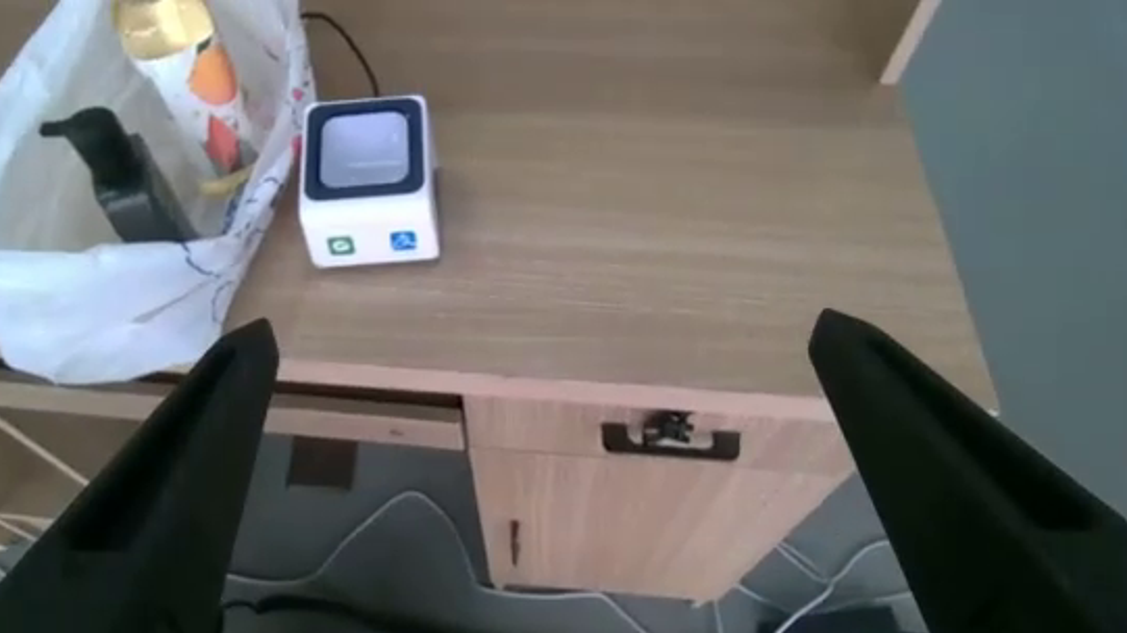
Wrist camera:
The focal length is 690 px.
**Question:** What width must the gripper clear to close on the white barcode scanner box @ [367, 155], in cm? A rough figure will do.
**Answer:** Probably around 9 centimeters.

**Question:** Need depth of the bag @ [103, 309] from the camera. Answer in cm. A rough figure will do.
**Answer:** I'd estimate 43 centimeters.

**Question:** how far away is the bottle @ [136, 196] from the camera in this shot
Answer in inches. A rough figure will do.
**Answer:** It's roughly 17 inches from the lens.

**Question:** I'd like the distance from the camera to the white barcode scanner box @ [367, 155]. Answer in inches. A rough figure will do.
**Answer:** 20 inches.

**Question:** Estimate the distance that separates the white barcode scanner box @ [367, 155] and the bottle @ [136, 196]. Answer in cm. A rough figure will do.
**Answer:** My estimate is 16 centimeters.

